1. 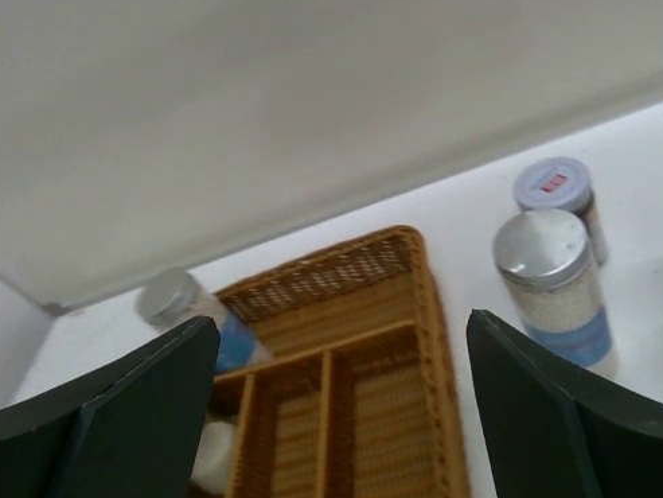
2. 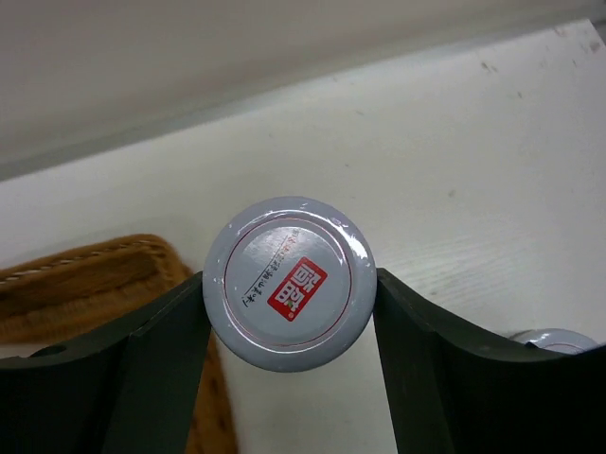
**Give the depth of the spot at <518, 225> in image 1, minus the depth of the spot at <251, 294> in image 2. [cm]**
21.1

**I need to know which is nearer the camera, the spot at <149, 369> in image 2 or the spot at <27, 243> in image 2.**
spot at <149, 369> in image 2

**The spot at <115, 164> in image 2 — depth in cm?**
37.6

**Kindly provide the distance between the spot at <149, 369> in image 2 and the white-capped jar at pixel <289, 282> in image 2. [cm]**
5.4

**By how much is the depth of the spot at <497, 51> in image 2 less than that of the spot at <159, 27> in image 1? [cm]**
21.1

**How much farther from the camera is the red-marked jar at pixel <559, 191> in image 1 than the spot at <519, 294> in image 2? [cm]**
11.8

